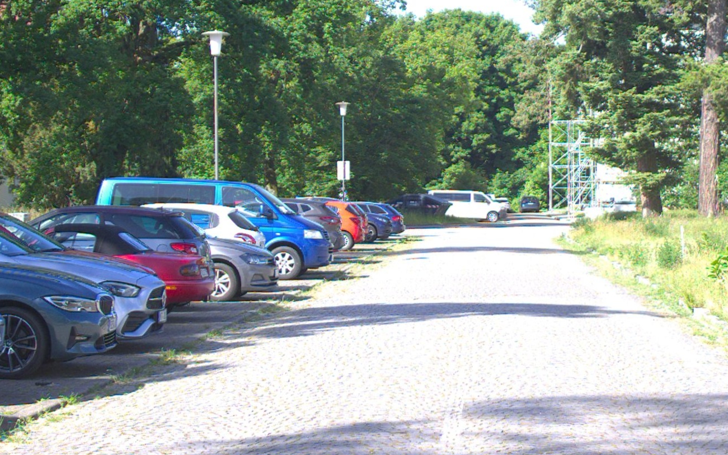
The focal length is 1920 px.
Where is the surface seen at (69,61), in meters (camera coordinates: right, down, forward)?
(-11.97, -6.67, 77.98)

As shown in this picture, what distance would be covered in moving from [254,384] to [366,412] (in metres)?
2.39

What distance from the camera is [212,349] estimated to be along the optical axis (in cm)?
2073

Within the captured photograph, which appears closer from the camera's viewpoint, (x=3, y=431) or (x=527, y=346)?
(x=3, y=431)

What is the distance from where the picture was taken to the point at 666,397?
1499 centimetres

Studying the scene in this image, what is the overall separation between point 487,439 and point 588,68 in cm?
6760

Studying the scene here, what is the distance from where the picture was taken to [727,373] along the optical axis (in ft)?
56.0

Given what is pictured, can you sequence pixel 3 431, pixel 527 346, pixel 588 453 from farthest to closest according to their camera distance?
pixel 527 346, pixel 3 431, pixel 588 453

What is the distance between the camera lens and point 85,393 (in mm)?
15726

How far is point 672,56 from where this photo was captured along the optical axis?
78090 mm

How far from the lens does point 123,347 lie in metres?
17.8

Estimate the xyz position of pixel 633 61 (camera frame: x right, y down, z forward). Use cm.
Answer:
(1084, -663, 7708)

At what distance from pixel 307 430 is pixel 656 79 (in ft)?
218

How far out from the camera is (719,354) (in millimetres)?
19434

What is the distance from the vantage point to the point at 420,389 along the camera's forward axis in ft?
50.7

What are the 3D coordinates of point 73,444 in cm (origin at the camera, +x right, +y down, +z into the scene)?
(-193, 143, 1276)

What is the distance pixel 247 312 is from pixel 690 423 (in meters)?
14.5

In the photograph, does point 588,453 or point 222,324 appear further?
point 222,324

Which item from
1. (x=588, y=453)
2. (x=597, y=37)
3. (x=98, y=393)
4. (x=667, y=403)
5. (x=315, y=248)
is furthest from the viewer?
(x=597, y=37)

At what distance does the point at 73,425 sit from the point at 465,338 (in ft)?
25.6

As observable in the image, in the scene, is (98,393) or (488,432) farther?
(98,393)

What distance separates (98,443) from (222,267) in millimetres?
12246

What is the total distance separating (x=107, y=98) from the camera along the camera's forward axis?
77.0 meters
